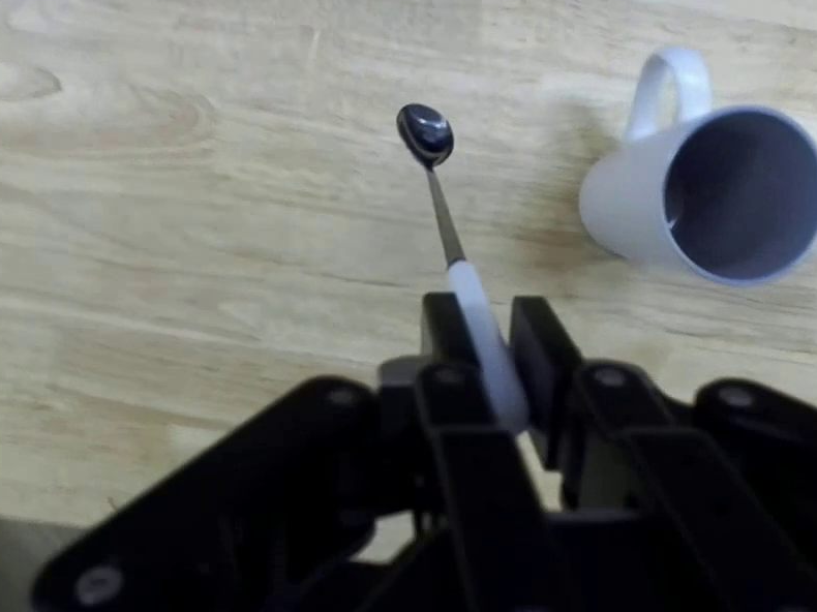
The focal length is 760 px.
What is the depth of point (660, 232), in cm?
35.9
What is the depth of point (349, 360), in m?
0.481
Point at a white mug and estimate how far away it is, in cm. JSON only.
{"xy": [705, 195], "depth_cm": 45.2}
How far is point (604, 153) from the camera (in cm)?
48.3
